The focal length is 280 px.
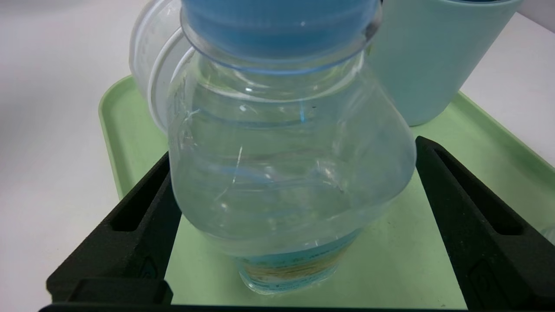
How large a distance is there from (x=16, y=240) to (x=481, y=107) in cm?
36.3

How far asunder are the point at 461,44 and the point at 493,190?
107mm

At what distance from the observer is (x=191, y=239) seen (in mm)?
179

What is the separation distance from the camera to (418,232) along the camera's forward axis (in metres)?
0.18

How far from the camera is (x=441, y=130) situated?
0.22 meters

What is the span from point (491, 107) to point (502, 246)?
22.5 cm

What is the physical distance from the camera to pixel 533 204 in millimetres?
186

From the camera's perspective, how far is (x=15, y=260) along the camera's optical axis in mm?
176

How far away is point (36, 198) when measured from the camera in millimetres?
199

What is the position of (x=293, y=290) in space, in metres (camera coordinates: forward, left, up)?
(0.161, -0.008, -0.077)

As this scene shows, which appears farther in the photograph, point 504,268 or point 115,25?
point 115,25

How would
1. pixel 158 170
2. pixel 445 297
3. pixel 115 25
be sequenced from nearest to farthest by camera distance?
pixel 158 170, pixel 445 297, pixel 115 25

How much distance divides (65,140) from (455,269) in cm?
27.2

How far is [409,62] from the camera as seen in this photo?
0.548 ft

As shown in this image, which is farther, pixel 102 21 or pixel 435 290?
pixel 102 21

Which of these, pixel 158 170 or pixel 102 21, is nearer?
pixel 158 170

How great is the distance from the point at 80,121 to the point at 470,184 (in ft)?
0.90

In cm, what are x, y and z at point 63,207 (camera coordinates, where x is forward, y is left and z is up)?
(19.5, 15.1, -3.5)

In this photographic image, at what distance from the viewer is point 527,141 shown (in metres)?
0.22

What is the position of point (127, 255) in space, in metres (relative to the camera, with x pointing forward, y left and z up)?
(0.065, 0.036, -0.023)

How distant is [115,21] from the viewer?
31.4cm

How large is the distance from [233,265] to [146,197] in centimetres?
10.1

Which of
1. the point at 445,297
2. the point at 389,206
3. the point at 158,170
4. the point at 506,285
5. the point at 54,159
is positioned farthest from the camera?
the point at 54,159
